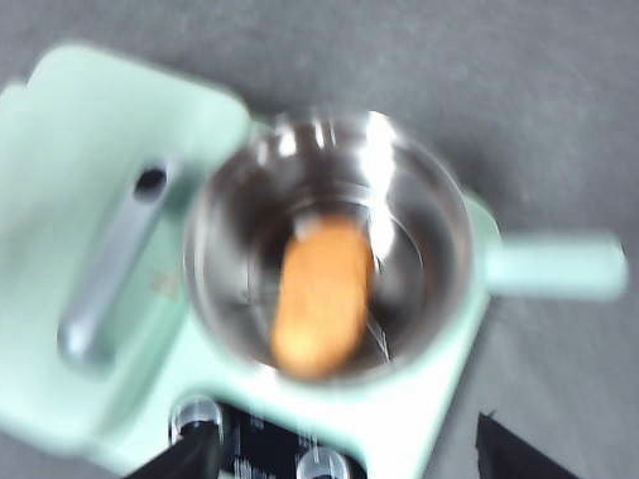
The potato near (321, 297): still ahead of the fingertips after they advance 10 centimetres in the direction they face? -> Yes.
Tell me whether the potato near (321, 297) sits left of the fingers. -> Yes.
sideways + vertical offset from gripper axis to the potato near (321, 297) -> Left 1.3 centimetres, down 3.2 centimetres.
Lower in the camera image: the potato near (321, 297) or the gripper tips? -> The gripper tips.
